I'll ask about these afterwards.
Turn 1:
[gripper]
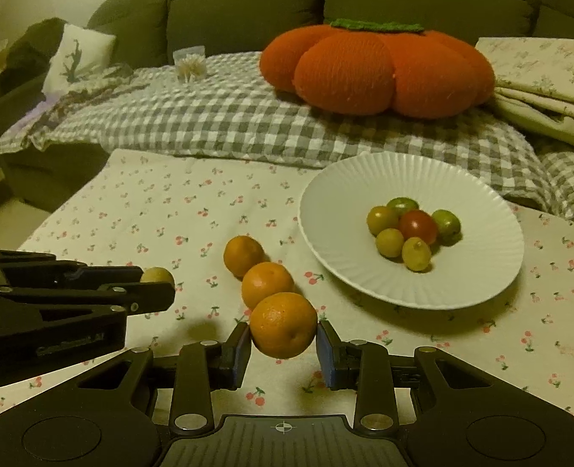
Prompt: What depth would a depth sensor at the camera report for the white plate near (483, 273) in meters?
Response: Around 0.222 m

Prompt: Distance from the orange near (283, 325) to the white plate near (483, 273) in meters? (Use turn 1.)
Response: Around 0.189 m

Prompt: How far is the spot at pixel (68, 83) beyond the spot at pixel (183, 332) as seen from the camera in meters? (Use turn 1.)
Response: Around 0.741 m

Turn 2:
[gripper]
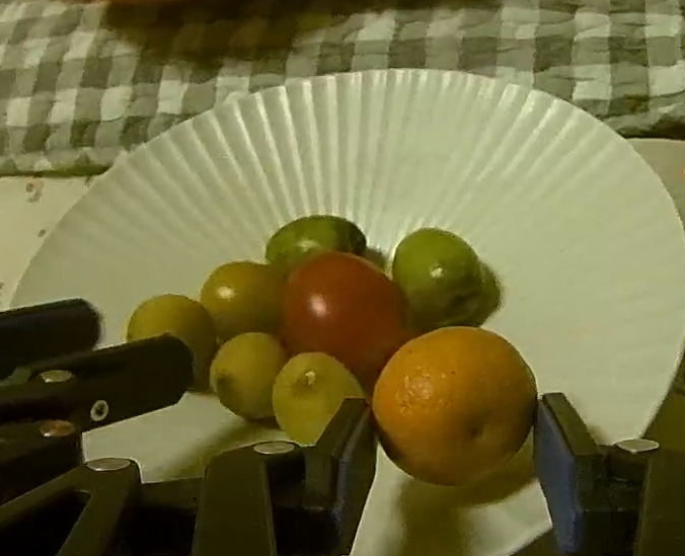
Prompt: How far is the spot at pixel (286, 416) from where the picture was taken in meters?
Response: Around 0.203 m

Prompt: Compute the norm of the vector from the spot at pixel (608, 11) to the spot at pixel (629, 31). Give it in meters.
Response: Around 0.016 m

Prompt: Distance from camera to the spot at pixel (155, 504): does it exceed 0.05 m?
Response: Yes

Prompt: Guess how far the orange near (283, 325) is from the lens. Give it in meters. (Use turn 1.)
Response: Around 0.127 m

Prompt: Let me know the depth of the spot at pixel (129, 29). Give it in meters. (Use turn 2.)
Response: Around 0.354 m

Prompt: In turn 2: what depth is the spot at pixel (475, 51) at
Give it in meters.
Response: Around 0.296 m

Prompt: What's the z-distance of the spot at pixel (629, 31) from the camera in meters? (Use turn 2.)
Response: Around 0.282 m

